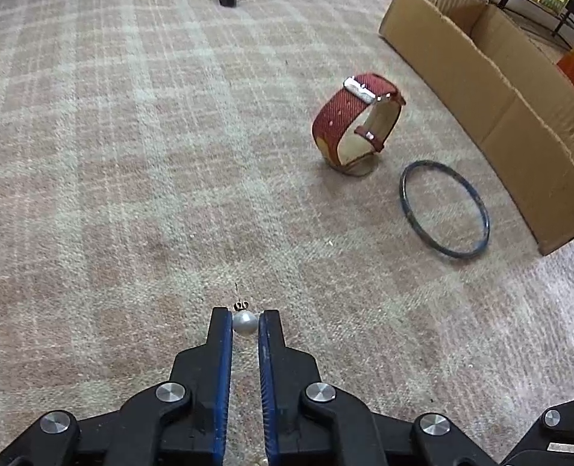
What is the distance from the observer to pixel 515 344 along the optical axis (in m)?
0.188

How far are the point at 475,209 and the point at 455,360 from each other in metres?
0.106

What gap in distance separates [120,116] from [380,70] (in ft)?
0.675

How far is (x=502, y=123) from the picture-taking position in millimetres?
234

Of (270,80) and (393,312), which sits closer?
(393,312)

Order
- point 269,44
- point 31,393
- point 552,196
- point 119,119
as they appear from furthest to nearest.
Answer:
point 269,44, point 552,196, point 119,119, point 31,393

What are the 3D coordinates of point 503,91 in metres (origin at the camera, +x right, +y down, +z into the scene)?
(0.158, -0.099, 0.220)

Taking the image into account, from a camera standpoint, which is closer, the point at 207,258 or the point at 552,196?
the point at 207,258

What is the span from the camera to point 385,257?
190mm

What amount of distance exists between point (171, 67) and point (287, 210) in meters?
0.127

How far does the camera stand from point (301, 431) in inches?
2.84

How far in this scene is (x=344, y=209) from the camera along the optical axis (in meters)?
0.197

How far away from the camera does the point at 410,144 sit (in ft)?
0.789

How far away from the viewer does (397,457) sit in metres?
0.067

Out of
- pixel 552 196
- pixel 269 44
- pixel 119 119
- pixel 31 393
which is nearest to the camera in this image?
pixel 31 393

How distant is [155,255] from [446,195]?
17.9 centimetres

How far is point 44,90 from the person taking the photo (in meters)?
0.183

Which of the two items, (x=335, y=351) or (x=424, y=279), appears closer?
(x=335, y=351)

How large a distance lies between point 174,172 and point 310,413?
141 mm

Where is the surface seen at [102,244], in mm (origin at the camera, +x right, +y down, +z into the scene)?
(-82, 5, 151)

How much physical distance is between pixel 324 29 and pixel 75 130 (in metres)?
0.226

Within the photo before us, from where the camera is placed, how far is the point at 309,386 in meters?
0.082

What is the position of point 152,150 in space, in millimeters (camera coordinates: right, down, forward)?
(-70, -44, 183)
